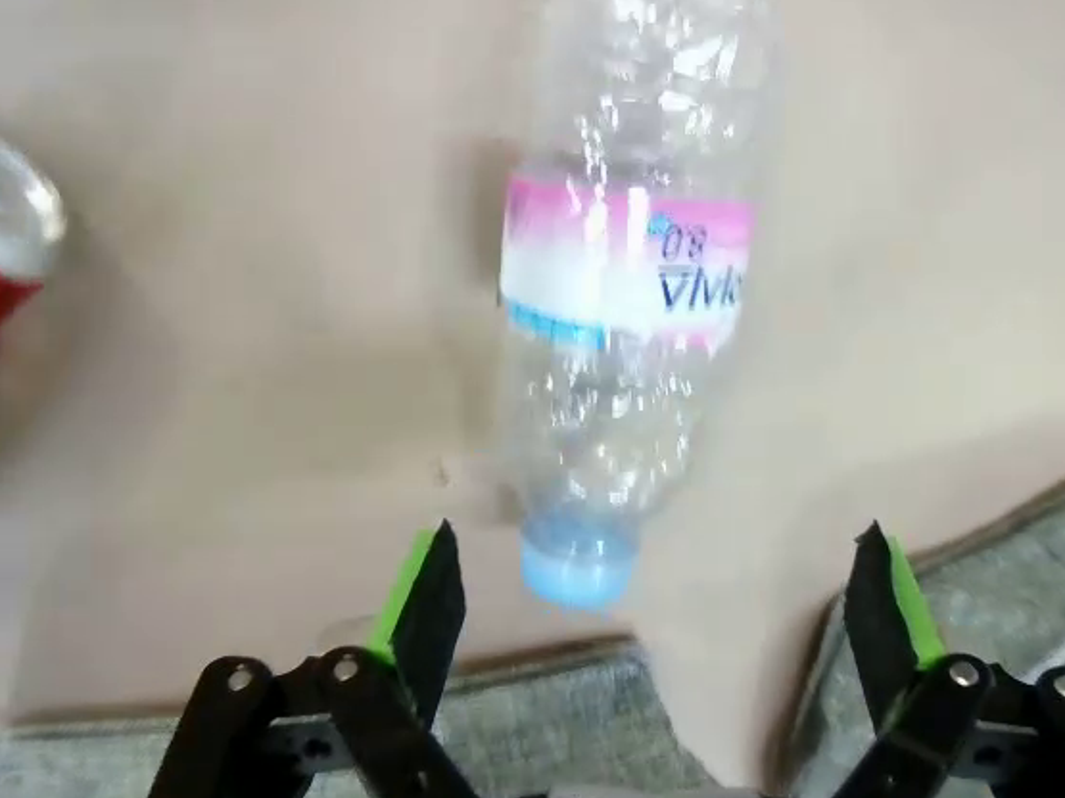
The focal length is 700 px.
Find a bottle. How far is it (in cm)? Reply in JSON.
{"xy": [622, 271], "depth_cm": 14.1}
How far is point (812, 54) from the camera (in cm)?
19.3
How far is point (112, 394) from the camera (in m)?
0.15
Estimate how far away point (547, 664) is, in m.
0.23
